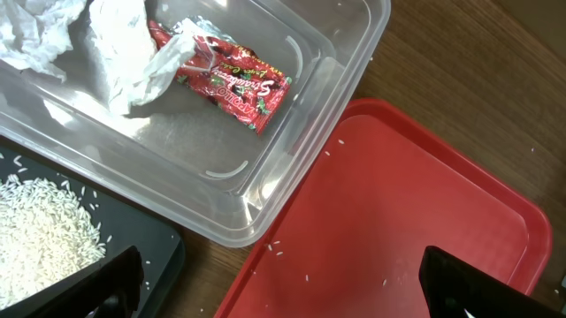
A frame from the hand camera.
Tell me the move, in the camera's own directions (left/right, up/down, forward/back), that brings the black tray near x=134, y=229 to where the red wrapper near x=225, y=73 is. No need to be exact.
Right by 83mm, up by 131mm, back by 16mm.
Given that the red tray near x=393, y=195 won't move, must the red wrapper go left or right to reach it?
Right.
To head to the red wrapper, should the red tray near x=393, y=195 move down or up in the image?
Up.
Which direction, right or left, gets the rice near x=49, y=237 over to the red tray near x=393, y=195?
Right.
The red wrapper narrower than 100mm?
Yes.
